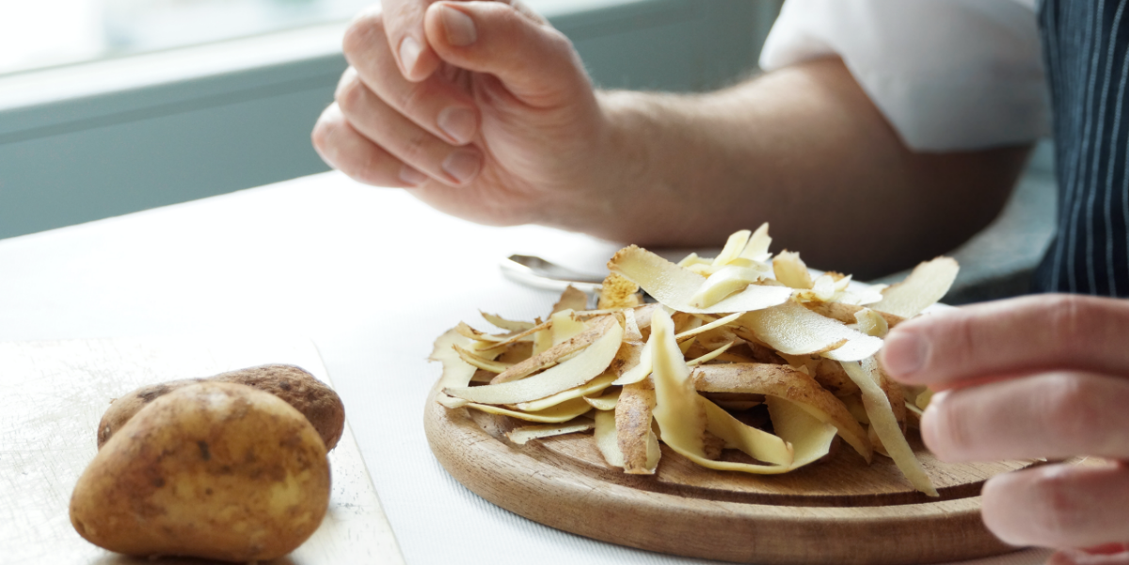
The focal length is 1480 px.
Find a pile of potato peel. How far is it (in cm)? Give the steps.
Location: (707, 363)
Edge pixels: (436, 360), (928, 391)
Apparent span = √((928 - 436)² + (391 - 360)²) = 493 px
Real span ≈ 22.0 cm
Distance from the camera = focal length · real span / apparent span = 1480 · 22.0 / 493 = 66.0 cm
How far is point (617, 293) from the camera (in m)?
0.722
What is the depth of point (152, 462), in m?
0.534
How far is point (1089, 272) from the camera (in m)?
0.971
